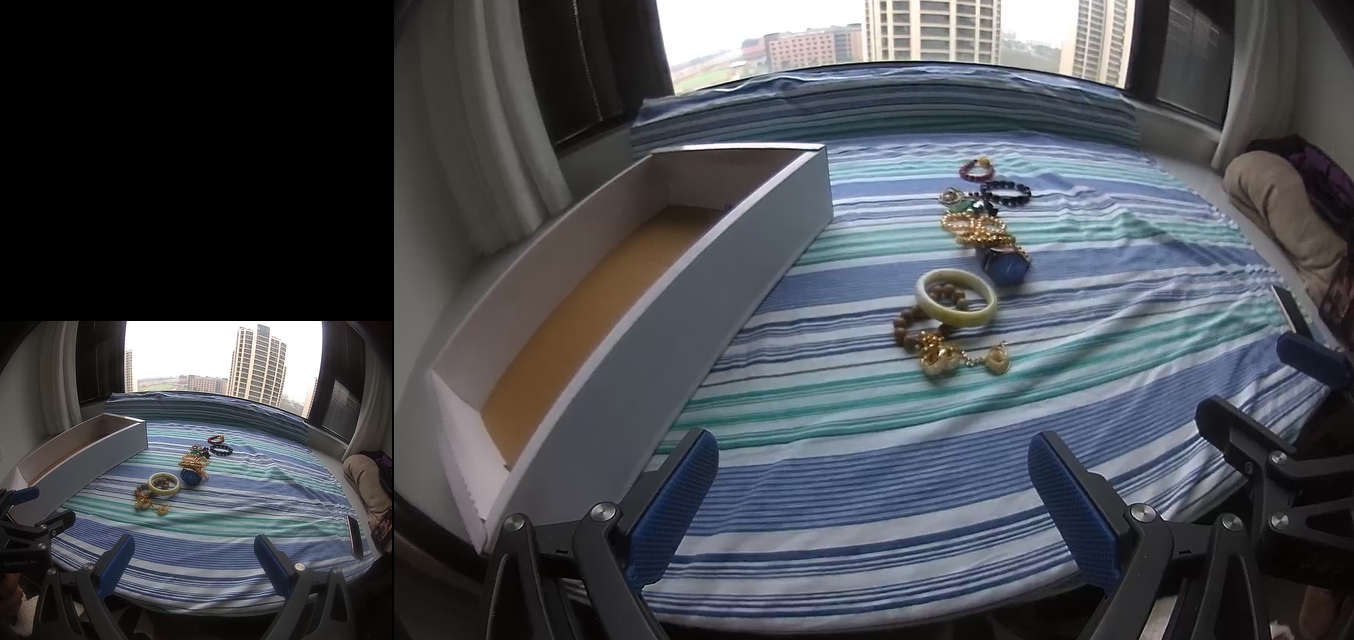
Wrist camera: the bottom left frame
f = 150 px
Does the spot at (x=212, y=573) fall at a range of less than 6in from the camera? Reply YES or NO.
NO

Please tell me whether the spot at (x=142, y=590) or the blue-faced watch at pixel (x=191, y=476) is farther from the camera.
the blue-faced watch at pixel (x=191, y=476)

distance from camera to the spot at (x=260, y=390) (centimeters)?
Approximately 70.1cm.

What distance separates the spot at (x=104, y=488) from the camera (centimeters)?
About 34.0cm from the camera.

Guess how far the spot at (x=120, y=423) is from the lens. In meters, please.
Close to 0.477m.

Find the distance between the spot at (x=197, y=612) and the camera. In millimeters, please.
Around 176mm.

